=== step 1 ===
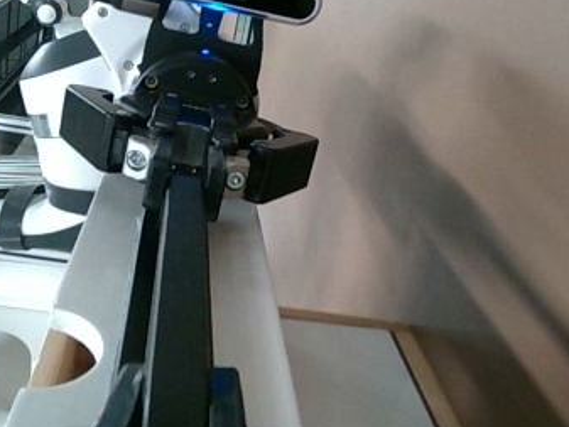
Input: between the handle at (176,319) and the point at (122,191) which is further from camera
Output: the point at (122,191)
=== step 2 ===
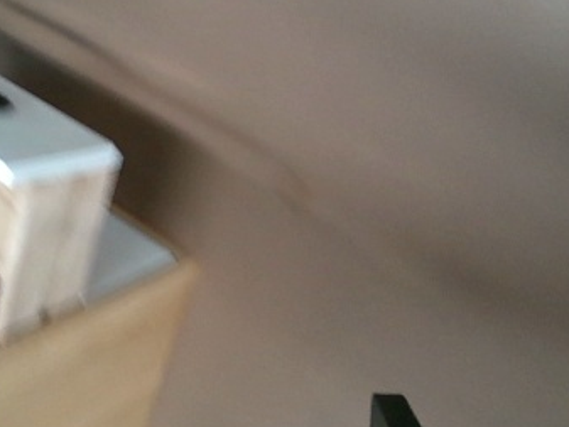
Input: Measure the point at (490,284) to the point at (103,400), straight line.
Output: approximately 29.2 centimetres
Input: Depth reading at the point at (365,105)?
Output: approximately 41.7 centimetres
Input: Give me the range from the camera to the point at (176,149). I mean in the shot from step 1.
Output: approximately 25.3 centimetres
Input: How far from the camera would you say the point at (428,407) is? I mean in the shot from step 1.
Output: approximately 33.7 centimetres
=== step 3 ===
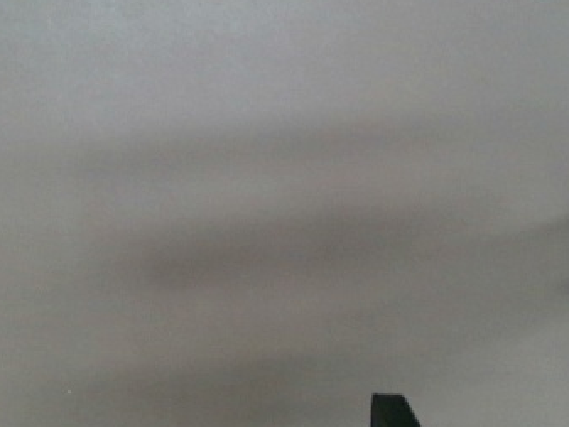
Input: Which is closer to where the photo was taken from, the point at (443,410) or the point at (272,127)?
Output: the point at (272,127)
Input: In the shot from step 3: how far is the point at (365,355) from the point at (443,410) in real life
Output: approximately 9.6 centimetres
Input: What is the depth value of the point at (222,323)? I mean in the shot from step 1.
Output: approximately 21.5 centimetres
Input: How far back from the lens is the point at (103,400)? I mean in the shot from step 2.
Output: approximately 49.5 centimetres
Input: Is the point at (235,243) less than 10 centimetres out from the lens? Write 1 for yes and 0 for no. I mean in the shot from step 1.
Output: 0
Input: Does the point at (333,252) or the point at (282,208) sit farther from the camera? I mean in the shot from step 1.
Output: the point at (282,208)
